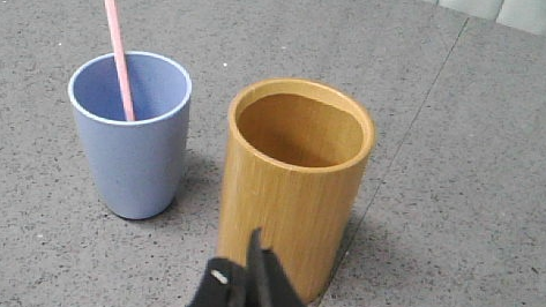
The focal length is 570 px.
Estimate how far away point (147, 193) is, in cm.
39.3
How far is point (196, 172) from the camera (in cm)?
46.3
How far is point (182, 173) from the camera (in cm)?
46.1
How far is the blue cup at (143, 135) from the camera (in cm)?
36.8
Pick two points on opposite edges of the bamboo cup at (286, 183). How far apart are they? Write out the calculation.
Real size ≈ 7.4 cm
Opposite edges: (225, 163), (351, 205)
Size in the image = √((351 - 225)² + (205 - 163)²) = 133 px
